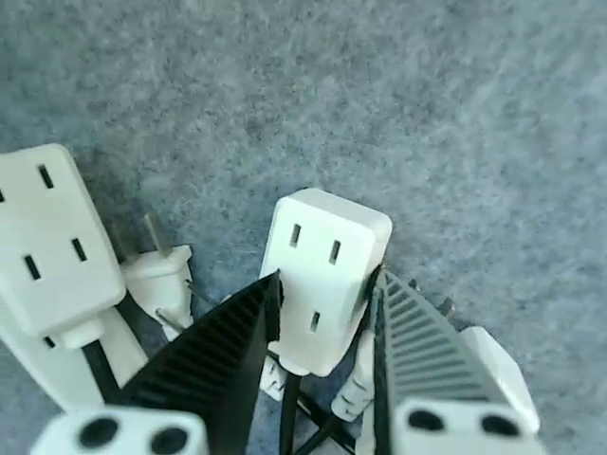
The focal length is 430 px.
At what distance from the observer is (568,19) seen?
0.380 ft

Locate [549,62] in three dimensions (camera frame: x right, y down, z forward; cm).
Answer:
(6.9, -4.7, 12.2)

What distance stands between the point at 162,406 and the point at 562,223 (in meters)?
0.124

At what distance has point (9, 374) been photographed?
18.9 cm

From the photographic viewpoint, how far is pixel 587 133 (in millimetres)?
123

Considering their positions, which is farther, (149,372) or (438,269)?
(438,269)

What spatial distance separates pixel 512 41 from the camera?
122 millimetres

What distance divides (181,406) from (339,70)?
0.103 m

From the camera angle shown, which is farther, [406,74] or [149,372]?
[406,74]

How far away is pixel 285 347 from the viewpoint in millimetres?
145

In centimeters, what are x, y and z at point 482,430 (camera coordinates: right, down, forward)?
(3.0, 3.4, 7.3)

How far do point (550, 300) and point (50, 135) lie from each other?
18.3 cm

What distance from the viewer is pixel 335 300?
135 millimetres

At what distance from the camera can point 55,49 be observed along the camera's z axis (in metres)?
0.147

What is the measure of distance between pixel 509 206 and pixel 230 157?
0.092 metres

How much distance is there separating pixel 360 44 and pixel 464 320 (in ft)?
0.319

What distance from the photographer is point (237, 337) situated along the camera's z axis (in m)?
0.105

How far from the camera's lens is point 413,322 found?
0.102 m

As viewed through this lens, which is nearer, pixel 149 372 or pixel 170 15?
pixel 149 372

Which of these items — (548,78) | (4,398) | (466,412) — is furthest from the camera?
(4,398)

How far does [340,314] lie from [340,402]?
44mm

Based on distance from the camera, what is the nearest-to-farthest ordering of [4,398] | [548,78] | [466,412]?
[466,412] < [548,78] < [4,398]

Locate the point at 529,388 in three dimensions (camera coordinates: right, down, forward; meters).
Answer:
(0.078, 0.055, 0.150)
